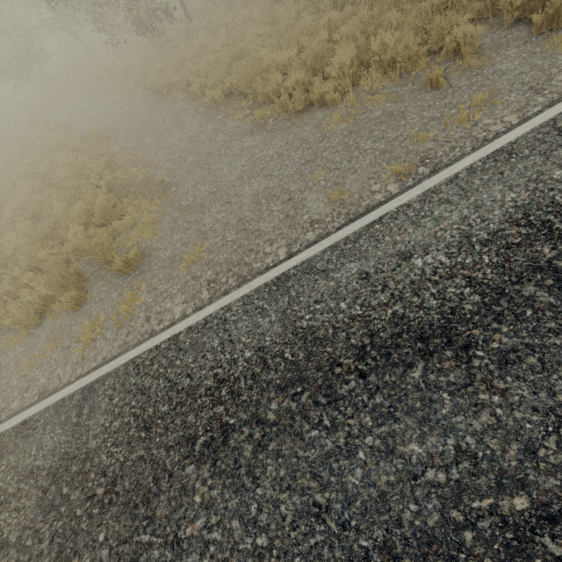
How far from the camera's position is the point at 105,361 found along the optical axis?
4656 millimetres

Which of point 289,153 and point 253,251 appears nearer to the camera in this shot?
point 253,251

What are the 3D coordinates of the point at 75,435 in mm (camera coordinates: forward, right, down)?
(3932, -2881, 2169)

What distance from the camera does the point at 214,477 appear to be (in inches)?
116

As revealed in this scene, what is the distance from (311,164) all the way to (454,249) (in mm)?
3203

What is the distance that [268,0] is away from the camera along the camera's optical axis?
11570mm

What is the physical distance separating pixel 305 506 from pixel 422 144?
5230 mm

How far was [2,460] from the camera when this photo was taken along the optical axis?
166 inches

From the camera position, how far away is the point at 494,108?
4473mm

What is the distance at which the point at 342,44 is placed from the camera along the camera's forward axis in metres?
7.04

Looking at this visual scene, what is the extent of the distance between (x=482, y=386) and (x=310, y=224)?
3.13 m

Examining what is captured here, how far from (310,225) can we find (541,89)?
4.07 m

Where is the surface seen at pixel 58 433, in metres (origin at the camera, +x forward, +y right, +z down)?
(4.08, -3.23, 2.21)

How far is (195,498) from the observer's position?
9.52 ft

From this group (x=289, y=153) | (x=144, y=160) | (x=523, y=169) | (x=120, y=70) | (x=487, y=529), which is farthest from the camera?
(x=120, y=70)

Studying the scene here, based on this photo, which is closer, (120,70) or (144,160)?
(144,160)

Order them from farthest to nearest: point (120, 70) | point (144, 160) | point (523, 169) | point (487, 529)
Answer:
1. point (120, 70)
2. point (144, 160)
3. point (523, 169)
4. point (487, 529)

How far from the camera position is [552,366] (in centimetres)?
240

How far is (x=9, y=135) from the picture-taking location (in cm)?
1591

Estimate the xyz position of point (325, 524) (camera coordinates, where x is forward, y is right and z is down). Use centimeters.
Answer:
(241, 38, 209)

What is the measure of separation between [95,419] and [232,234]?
354cm

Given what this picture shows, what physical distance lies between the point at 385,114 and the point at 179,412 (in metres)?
6.14

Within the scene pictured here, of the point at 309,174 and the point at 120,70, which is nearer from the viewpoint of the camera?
the point at 309,174
